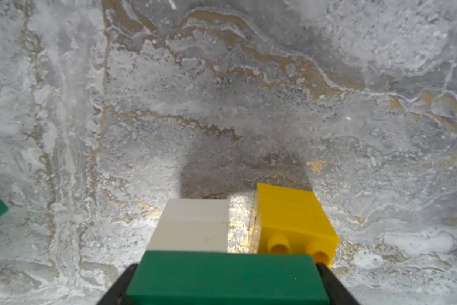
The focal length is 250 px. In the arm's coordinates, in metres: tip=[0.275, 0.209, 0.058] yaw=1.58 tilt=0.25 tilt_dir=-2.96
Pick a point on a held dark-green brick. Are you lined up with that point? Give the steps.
Held dark-green brick: pixel (226, 290)
Spot straight below the gripper: (230, 279)
Error right in the picture ≈ -0.001 m
Error up in the picture ≈ 0.014 m (measured in the arm's xy plane; from this camera angle, the point appears below the landing spot)
Picture right, in the arm's axes = (cos(yaw), sin(yaw)) = (cos(1.58), sin(1.58)) = (-0.009, 1.000)
Picture up, in the arm's axes = (-sin(yaw), cos(yaw)) = (-1.000, -0.009)
Move = error right × picture right + error up × picture up = -0.001 × (-0.009, 1.000) + 0.014 × (-1.000, -0.009) = (-0.014, -0.001) m
New position = tip + move = (0.275, 0.209) + (-0.014, -0.001) = (0.261, 0.208) m
Length of the move = √((-0.014)² + (-0.001)²) = 0.014 m
Lined up (within 0.02 m)? 0.014 < 0.02, so yes
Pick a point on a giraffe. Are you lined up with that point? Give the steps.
Giraffe: pixel (214, 266)
Spot straight below the gripper: (230, 279)
Error right in the picture ≈ -0.005 m
Error up in the picture ≈ 0.015 m
Picture right, in the arm's axes = (cos(yaw), sin(yaw)) = (cos(1.58), sin(1.58)) = (-0.009, 1.000)
Picture up, in the arm's axes = (-sin(yaw), cos(yaw)) = (-1.000, -0.009)
Move = error right × picture right + error up × picture up = -0.005 × (-0.009, 1.000) + 0.015 × (-1.000, -0.009) = (-0.015, -0.005) m
New position = tip + move = (0.275, 0.209) + (-0.015, -0.005) = (0.260, 0.204) m
Length of the move = √((-0.015)² + (-0.005)²) = 0.016 m
Lined up (within 0.02 m)? 0.016 < 0.02, so yes
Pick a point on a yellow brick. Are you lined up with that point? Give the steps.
Yellow brick: pixel (292, 220)
Spot straight below the gripper: (230, 279)
Error right in the picture ≈ 0.025 m
Error up in the picture ≈ 0.016 m
Picture right, in the arm's axes = (cos(yaw), sin(yaw)) = (cos(1.58), sin(1.58)) = (-0.009, 1.000)
Picture up, in the arm's axes = (-sin(yaw), cos(yaw)) = (-1.000, -0.009)
Move = error right × picture right + error up × picture up = 0.025 × (-0.009, 1.000) + 0.016 × (-1.000, -0.009) = (-0.016, 0.025) m
New position = tip + move = (0.275, 0.209) + (-0.016, 0.025) = (0.259, 0.234) m
Length of the move = √((-0.016)² + 0.025²) = 0.030 m
Lined up (within 0.02 m)? 0.030 ≥ 0.02, so no
